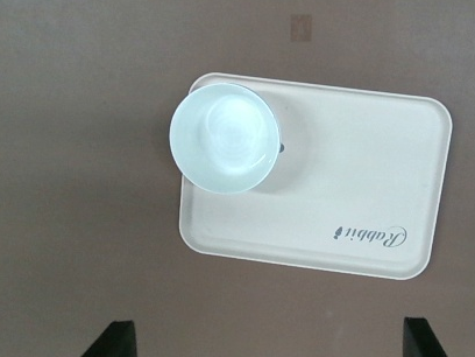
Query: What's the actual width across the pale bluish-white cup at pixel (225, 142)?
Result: 11.8 cm
